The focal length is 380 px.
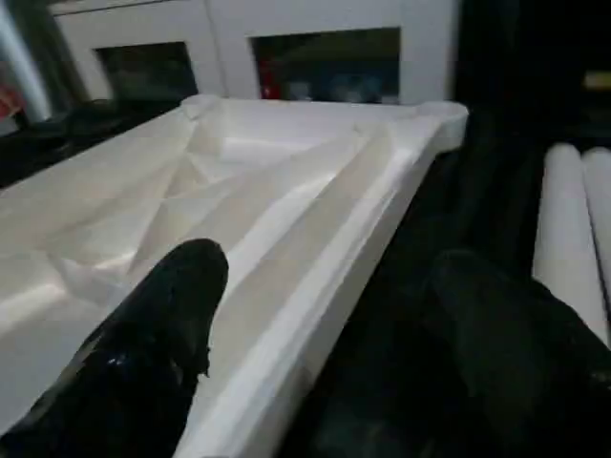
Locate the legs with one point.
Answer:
[573,229]

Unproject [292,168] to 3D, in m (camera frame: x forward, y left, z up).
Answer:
(0.352, 0.013, 0.060)

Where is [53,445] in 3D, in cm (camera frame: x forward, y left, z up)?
(4.9, 3.3, -2.8)

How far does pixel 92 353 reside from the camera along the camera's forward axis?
2.35 inches

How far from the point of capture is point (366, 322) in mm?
208

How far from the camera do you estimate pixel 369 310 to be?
0.705 ft

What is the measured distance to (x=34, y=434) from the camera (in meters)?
0.049

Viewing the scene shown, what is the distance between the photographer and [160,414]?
6.6cm

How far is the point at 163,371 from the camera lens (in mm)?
66

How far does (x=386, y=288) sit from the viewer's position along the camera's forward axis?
8.97 inches

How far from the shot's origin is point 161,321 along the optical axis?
68 millimetres
